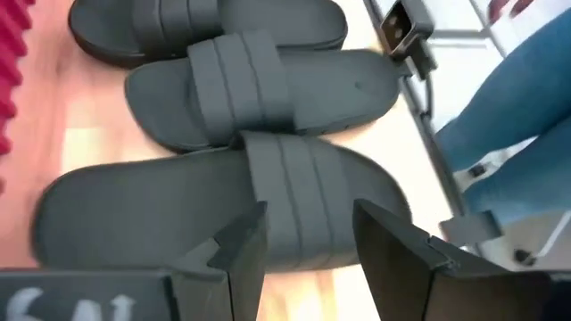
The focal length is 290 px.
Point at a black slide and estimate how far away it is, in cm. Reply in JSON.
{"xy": [243, 87], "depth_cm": 21.9}
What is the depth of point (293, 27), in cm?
29.0
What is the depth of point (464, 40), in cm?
181.9
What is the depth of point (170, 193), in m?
0.208
